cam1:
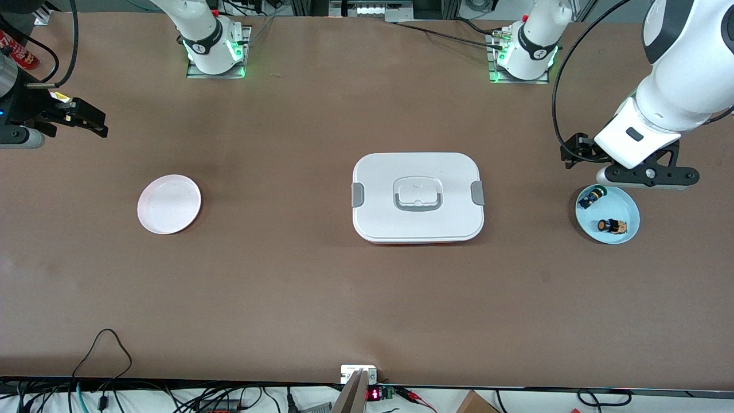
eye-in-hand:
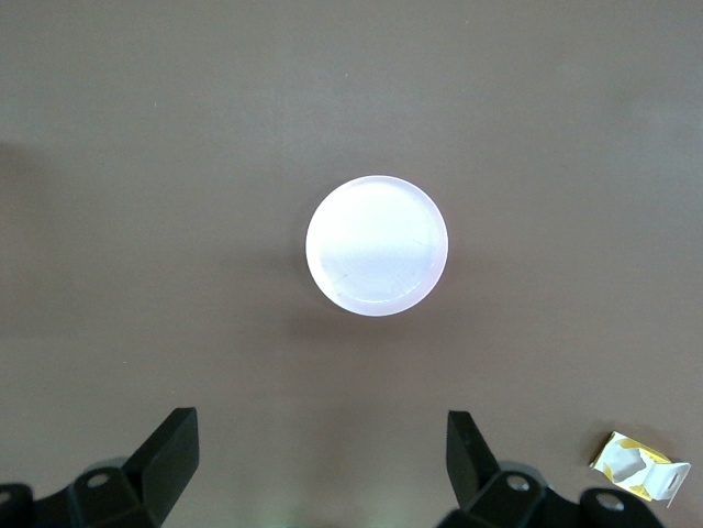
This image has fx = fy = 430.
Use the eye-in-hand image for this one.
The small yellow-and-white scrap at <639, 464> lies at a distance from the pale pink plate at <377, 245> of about 515 millimetres.
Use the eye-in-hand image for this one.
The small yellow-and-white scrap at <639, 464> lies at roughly 629 millimetres from the camera.
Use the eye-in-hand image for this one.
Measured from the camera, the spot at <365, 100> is 533 millimetres away.
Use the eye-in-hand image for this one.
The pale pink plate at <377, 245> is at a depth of 566 millimetres.
